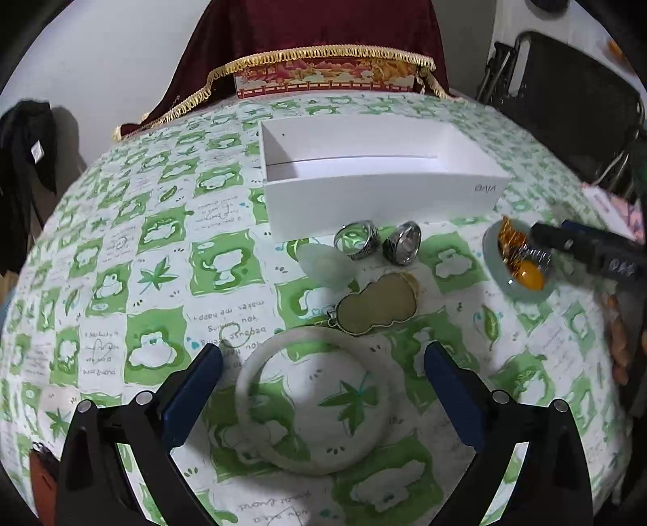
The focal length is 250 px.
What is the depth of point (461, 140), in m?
0.185
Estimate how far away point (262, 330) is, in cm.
11.8
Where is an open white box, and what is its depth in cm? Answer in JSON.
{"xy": [375, 198], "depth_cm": 14.2}
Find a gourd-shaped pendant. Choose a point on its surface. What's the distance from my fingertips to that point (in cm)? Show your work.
Where the fingertips would meet: at (324, 340), depth ≈ 13.1 cm
Gourd-shaped pendant: at (378, 304), depth ≈ 12.6 cm
Forward = object depth - fingertip depth = 12.6 - 13.1 = -0.5 cm
Right of the fingertips ≈ 2.8 cm
Down from the fingertips ≈ -2.0 cm
Straight-line distance = sqrt(forward^2 + right^2 + down^2) = sqrt((-0.5)^2 + 2.8^2 + (-2.0)^2) = 3.5 cm
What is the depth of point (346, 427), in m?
0.093
